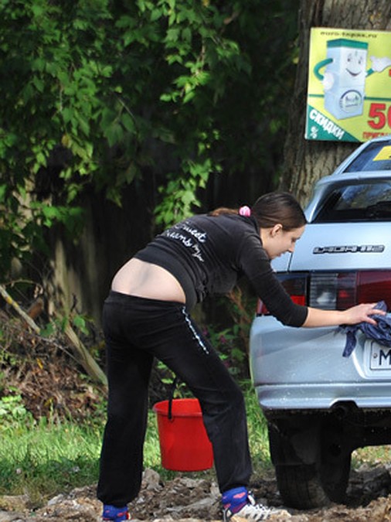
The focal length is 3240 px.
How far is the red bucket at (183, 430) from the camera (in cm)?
1642.2
